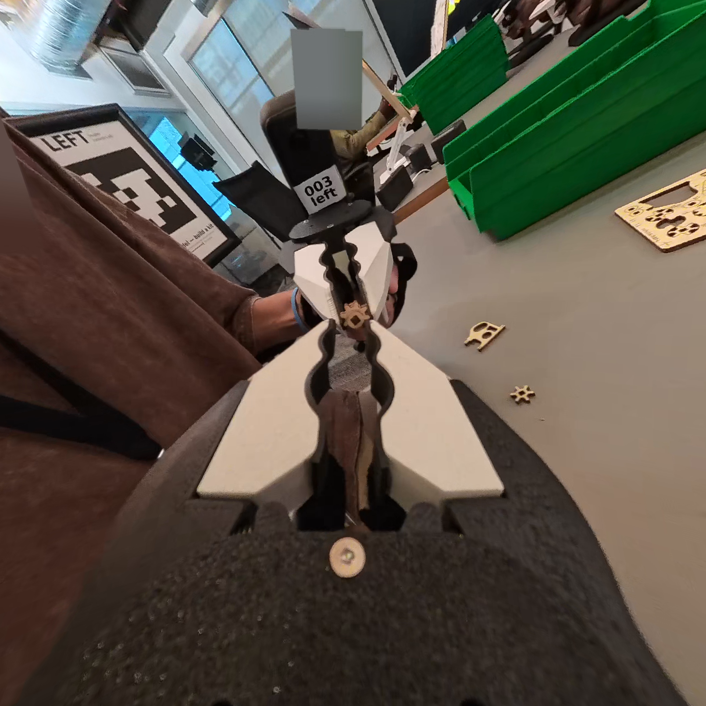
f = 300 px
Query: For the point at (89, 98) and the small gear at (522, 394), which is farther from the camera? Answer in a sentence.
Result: Comparing the point at (89, 98) with the small gear at (522, 394), the object at greater depth is the point at (89, 98).
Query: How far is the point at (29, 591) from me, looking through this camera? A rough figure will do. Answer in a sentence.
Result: The distance between the lens and the point at (29, 591) is 15 centimetres.
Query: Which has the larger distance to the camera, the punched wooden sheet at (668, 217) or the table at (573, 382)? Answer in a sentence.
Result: Seen from the camera, of the punched wooden sheet at (668, 217) and the table at (573, 382) the further one is the punched wooden sheet.
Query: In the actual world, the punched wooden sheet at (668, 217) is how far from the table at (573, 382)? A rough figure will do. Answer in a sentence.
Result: Taking depth into account, the punched wooden sheet at (668, 217) and the table at (573, 382) are 18 centimetres apart.
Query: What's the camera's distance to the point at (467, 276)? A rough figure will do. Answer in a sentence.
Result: The scene depth at the point at (467, 276) is 38 centimetres.
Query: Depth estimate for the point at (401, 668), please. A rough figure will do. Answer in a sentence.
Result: Along the camera's viewing axis, the point at (401, 668) is 4 centimetres out.
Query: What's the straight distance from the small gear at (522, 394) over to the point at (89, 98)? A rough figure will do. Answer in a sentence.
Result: Measured in 3D, the distance from the small gear at (522, 394) to the point at (89, 98) is 437 centimetres.
